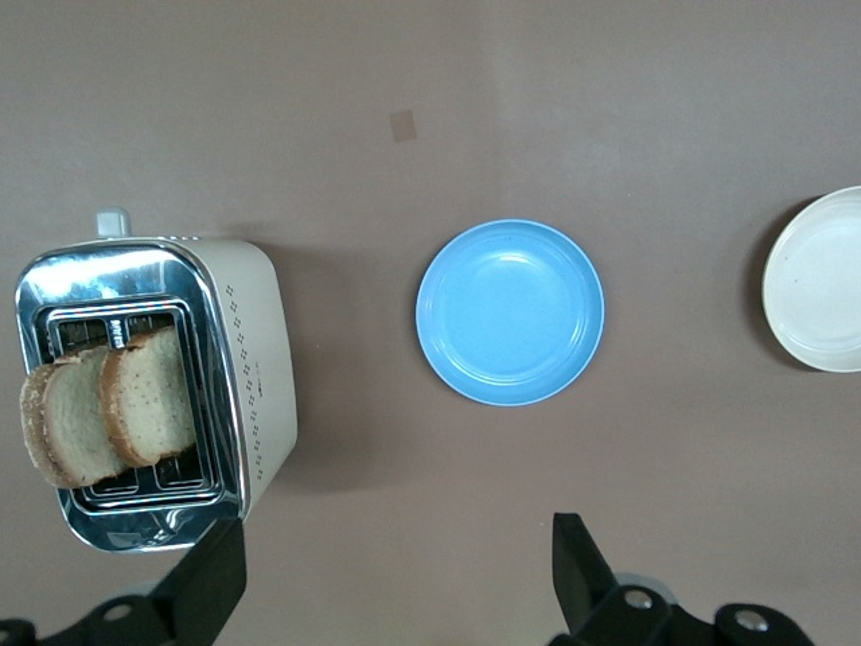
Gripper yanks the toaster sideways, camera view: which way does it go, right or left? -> right
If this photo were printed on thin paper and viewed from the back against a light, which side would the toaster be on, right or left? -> right
